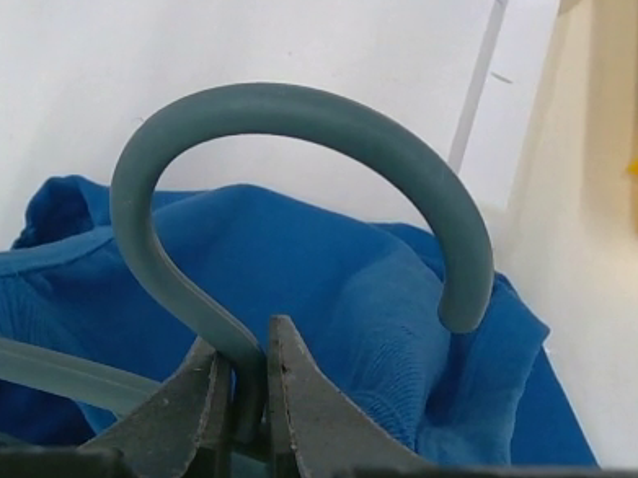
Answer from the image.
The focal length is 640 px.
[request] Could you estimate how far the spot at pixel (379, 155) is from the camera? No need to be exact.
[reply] 9 centimeters
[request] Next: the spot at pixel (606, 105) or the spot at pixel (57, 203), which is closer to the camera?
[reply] the spot at pixel (57, 203)
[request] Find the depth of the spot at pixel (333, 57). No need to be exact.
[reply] 39 centimeters
